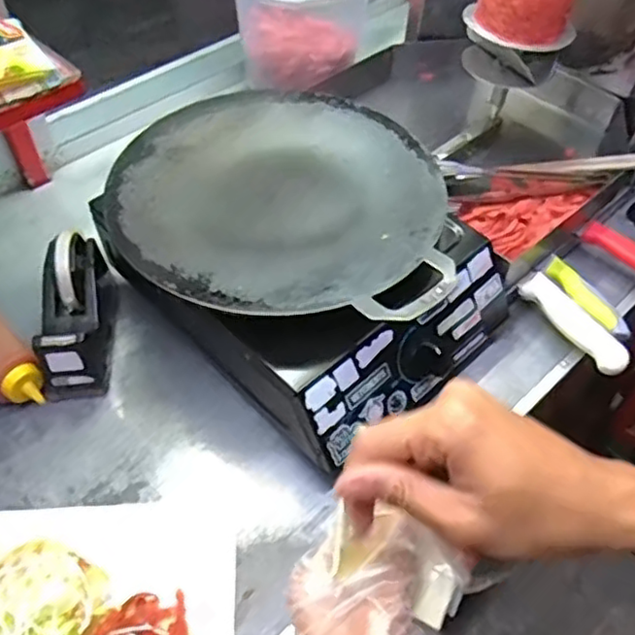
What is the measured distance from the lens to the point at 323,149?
0.724 metres

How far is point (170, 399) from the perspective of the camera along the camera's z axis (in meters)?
0.688

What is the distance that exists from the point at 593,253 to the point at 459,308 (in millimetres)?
259

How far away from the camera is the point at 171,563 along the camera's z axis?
572 millimetres

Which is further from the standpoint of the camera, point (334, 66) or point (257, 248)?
point (334, 66)

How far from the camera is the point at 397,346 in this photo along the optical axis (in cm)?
62.4

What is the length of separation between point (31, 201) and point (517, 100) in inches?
28.39

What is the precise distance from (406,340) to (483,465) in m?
0.344

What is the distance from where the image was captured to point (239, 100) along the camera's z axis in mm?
763

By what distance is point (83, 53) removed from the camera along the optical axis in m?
1.140

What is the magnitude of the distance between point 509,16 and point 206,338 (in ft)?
1.659

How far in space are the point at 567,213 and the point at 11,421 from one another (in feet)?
2.155

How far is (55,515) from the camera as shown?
1.977 ft

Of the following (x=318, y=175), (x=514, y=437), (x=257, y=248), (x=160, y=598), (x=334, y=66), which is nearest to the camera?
(x=514, y=437)

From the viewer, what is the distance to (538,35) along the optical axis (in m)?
0.769

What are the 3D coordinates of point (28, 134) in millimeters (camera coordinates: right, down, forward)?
(-383, -243, 868)

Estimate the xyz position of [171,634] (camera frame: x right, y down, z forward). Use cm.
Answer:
(-11.7, 25.4, 52.4)

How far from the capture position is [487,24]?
2.546 ft

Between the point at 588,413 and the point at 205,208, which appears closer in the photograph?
the point at 205,208

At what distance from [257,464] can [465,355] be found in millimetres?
243

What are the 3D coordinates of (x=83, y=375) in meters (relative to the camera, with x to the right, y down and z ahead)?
(-0.237, 0.059, 0.664)

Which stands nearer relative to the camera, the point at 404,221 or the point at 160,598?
the point at 160,598

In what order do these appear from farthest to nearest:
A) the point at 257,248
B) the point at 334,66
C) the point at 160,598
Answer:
1. the point at 334,66
2. the point at 257,248
3. the point at 160,598
